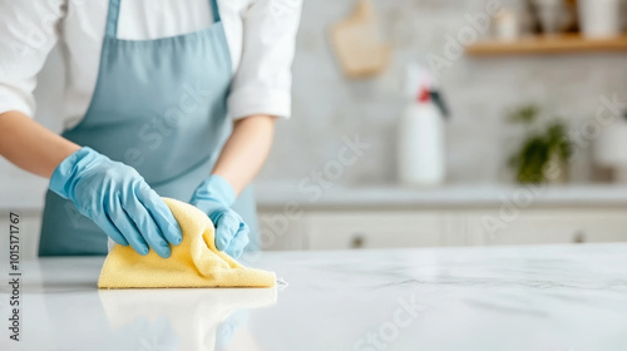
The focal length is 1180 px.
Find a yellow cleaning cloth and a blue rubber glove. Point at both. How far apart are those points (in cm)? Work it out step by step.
Yellow cleaning cloth: pixel (181, 261), depth ≈ 155.2 cm
Blue rubber glove: pixel (117, 201), depth ≈ 161.4 cm
Difference across the image ≈ 12.2 cm
Depth difference = 161.4 - 155.2 = 6.2 cm
Straight-line distance = √(difference across the image² + depth difference²) = √(12.2² + 6.2²) = 13.7 cm
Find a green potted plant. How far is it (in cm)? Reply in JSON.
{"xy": [541, 148], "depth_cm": 288.3}
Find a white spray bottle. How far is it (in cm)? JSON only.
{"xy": [421, 136], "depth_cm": 285.4}
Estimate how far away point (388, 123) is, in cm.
300.4
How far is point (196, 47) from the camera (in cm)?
196.9
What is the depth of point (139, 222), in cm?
157.2
